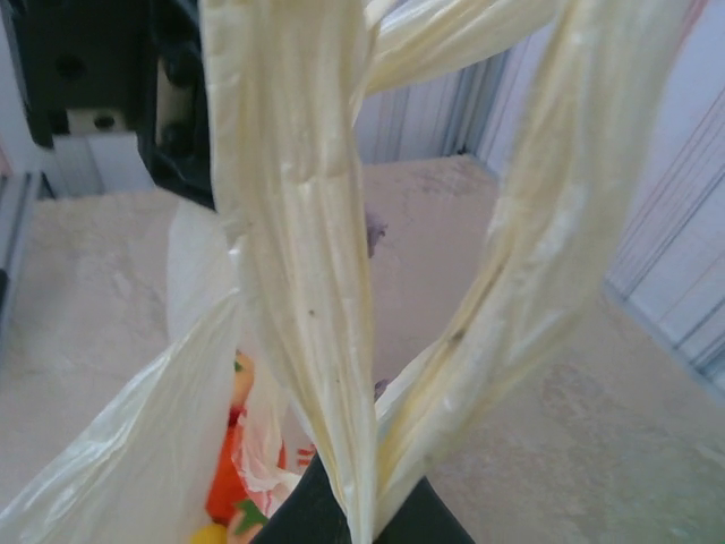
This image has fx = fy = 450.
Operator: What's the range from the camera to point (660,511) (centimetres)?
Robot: 39.8 cm
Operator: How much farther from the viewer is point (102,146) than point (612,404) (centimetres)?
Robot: 19.6 cm
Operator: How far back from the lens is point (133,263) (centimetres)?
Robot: 54.8 cm
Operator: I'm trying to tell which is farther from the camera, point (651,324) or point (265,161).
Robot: point (651,324)
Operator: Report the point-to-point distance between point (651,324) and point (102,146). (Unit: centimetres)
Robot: 82.5 cm
